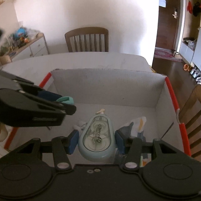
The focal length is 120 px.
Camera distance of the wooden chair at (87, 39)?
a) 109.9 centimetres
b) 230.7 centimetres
a

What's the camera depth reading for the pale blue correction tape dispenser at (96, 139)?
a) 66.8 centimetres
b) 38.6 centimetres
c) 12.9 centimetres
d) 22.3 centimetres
c

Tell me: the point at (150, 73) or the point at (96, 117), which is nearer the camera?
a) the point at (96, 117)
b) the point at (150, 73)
a

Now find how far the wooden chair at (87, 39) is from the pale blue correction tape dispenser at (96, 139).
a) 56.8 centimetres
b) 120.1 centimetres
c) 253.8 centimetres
b

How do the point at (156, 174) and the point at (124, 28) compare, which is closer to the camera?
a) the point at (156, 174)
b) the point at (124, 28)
a

